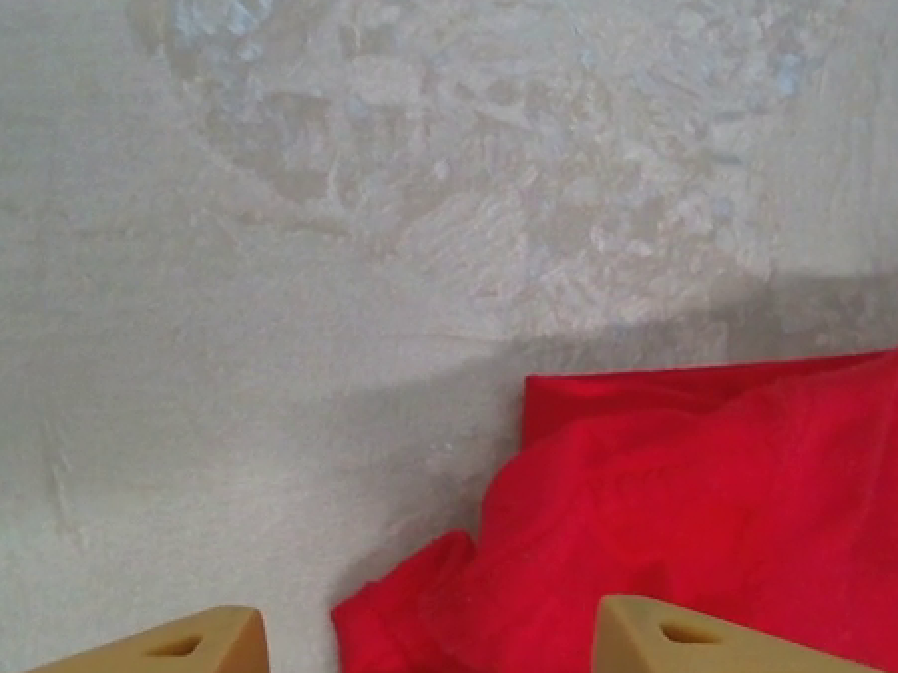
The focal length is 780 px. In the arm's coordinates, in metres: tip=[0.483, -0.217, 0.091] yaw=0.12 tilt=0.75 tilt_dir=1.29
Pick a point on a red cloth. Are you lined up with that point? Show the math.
Red cloth: at (821, 504)
Going straight down, the gripper lands at: (309, 590)
Error right in the picture ≈ 0.101 m
Error up in the picture ≈ 0.017 m
Picture right, in the arm's axes = (cos(yaw), sin(yaw)) = (cos(0.12), sin(0.12)) = (0.993, 0.120)
Picture up, in the arm's axes = (-sin(yaw), cos(yaw)) = (-0.120, 0.993)
Move = error right * picture right + error up * picture up = 0.101 * (0.993, 0.120) + 0.017 * (-0.120, 0.993) = (0.098, 0.029) m
New position = tip + move = (0.483, -0.217) + (0.098, 0.029) = (0.581, -0.188) m
Distance to move = sqrt(0.098^2 + 0.029^2) = 0.102 m
Lined up (within 0.02 m)? 0.102 >= 0.02, so no
